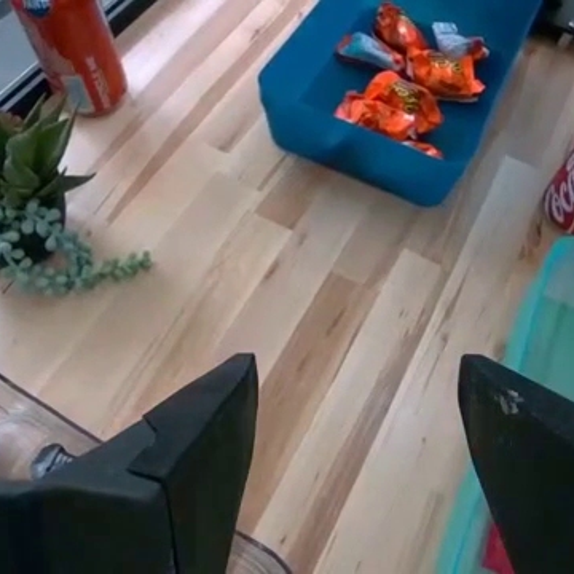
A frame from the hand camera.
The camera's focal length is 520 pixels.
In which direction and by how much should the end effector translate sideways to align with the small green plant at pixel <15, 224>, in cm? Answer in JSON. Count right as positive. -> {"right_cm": -21.9}
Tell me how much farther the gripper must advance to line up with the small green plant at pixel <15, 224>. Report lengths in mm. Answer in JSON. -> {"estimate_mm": 250}
